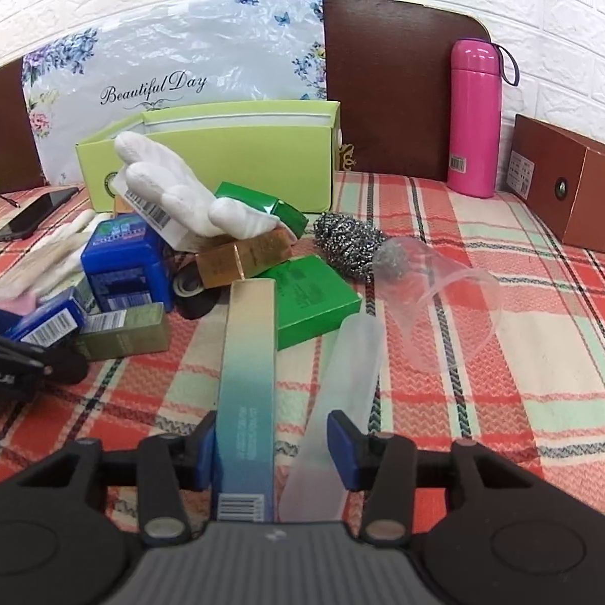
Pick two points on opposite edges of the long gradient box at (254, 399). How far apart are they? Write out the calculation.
Physical size ~ 2.1 cm
Opposite edges: (218, 399), (275, 400)
Size in the image = sqrt((275 - 218)**2 + (400 - 399)**2) = 57 px
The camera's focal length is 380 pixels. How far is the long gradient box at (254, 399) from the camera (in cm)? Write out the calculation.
Distance = focal length * physical size / size in the image = 380 * 2.1 / 57 = 14.0 cm
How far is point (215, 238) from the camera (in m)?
0.219
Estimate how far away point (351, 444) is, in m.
0.098
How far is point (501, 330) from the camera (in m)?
0.229
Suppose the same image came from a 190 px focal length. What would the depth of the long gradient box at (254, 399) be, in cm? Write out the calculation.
Distance = focal length * physical size / size in the image = 190 * 2.1 / 57 = 7.0 cm
